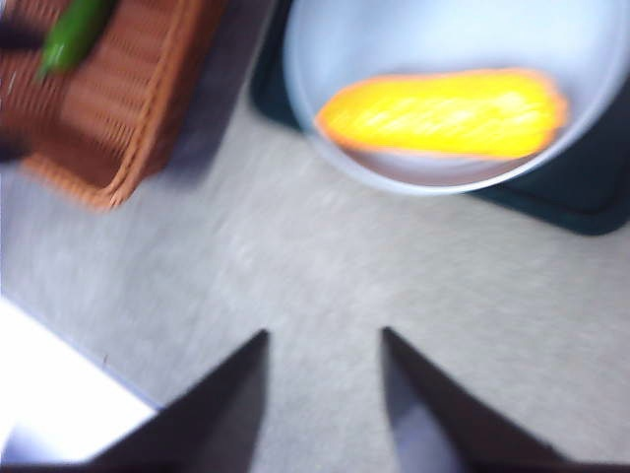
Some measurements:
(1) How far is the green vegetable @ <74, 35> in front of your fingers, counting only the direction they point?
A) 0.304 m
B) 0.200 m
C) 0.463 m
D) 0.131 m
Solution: A
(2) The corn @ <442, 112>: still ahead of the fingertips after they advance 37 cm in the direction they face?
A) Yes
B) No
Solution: B
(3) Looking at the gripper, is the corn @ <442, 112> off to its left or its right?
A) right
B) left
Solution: A
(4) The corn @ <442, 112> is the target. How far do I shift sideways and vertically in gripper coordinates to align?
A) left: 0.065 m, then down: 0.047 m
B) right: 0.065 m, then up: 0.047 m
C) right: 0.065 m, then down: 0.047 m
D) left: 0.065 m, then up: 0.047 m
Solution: B
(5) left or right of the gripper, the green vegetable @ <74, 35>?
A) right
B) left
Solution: B
